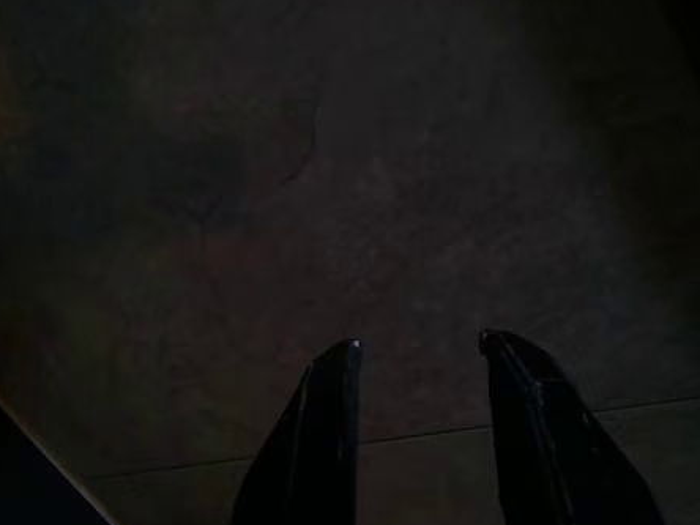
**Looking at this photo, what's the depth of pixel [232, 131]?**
25.4 centimeters

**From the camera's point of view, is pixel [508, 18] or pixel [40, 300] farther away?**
Pixel [40, 300]

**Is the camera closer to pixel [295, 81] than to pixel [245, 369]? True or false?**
True

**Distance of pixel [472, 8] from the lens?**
20.0 centimeters

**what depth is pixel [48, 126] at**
29.1 centimeters

